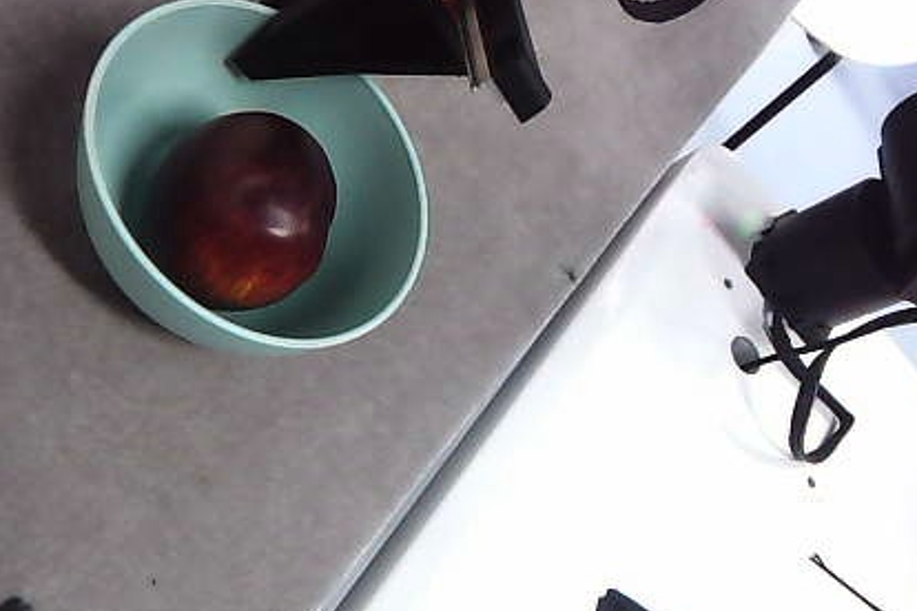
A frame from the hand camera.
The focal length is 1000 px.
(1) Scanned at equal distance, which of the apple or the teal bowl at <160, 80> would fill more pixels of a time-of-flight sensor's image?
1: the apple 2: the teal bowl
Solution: 2
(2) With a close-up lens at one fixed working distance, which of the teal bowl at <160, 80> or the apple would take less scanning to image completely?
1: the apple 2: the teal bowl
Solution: 1
